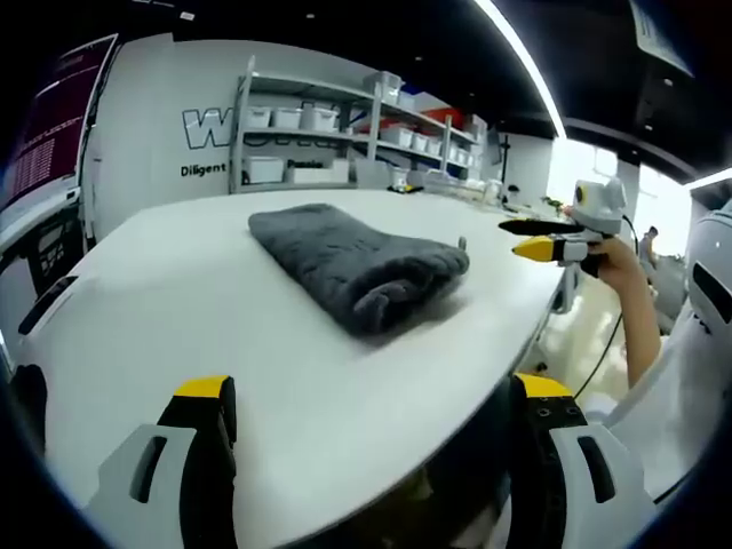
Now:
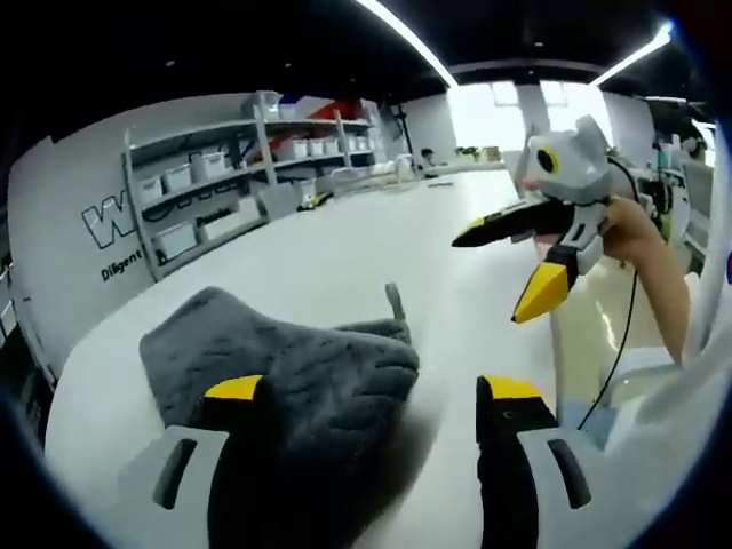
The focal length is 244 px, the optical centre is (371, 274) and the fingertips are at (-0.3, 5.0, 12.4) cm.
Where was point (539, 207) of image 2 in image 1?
[566, 225]
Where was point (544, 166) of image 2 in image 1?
[578, 198]
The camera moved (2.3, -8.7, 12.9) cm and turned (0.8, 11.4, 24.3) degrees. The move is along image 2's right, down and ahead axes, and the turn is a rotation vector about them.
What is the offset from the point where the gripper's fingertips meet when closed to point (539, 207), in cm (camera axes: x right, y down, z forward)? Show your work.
Same point in image 1: (566, 225)
Lens distortion: too large to triangulate
Depth ≈ 19.9 cm
Right of the camera ≈ 17.2 cm
Down from the camera ≈ -6.9 cm
From the fingertips = (right, down, depth) − fingertips = (17.2, -6.9, 19.9) − (-0.3, 5.0, 12.4) = (17.5, -11.9, 7.5) cm
Between the fingers? no
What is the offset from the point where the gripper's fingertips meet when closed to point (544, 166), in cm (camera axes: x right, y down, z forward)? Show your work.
Same point in image 1: (578, 198)
Lens distortion: too large to triangulate
Depth ≈ 16.1 cm
Right of the camera ≈ 15.6 cm
Down from the camera ≈ -9.7 cm
From the fingertips = (right, down, depth) − fingertips = (15.6, -9.7, 16.1) − (-0.3, 5.0, 12.4) = (15.9, -14.7, 3.7) cm
Between the fingers? no
